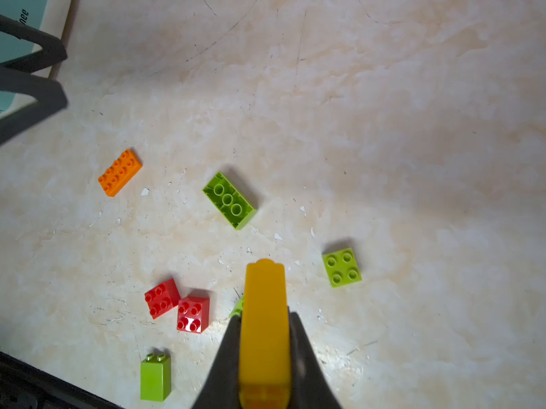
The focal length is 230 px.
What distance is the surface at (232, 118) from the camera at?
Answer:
About 304 mm.
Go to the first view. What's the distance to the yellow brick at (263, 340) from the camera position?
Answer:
About 73 mm.
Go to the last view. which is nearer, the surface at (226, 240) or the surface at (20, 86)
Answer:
The surface at (20, 86).
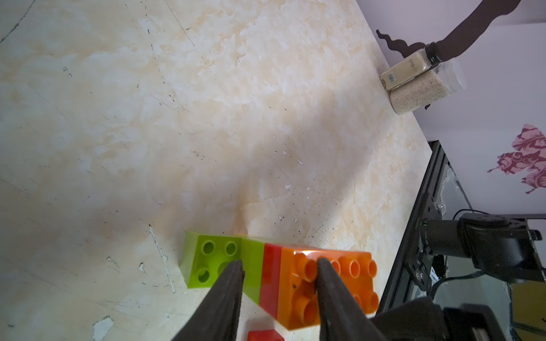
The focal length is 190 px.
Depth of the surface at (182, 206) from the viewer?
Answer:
About 181 mm.
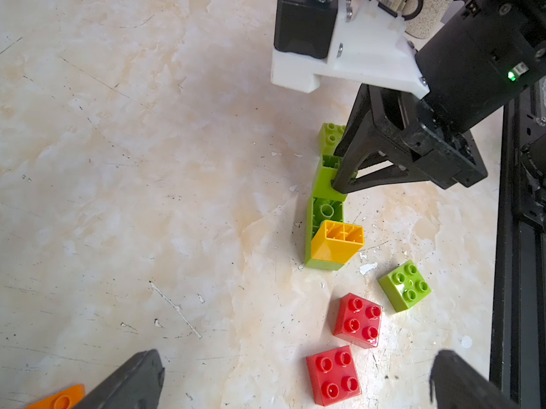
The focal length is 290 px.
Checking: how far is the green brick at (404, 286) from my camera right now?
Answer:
About 256 mm.
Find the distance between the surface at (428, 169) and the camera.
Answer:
About 173 mm.
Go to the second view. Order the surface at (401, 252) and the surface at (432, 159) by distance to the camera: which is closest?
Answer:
The surface at (401, 252).
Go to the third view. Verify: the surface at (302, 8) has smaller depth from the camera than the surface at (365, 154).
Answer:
Yes.
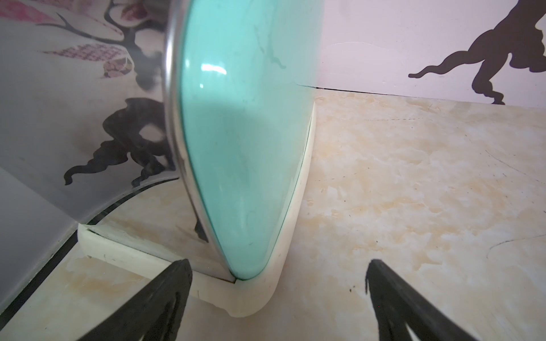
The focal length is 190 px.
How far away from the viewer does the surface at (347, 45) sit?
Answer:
About 373 mm.
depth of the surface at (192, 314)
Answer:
About 147 mm.
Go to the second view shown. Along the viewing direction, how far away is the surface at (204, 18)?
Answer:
About 236 mm.
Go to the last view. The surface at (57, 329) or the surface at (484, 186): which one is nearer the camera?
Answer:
The surface at (57, 329).
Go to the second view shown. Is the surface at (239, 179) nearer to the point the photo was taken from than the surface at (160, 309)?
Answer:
No.
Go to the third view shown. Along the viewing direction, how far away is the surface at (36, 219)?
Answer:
About 247 mm.
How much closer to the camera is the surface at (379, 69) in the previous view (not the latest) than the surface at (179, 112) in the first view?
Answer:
160 mm.
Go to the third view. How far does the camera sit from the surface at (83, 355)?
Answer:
About 212 mm.
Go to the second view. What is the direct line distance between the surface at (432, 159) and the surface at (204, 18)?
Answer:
About 612 mm.
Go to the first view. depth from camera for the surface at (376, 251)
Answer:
About 256 mm.
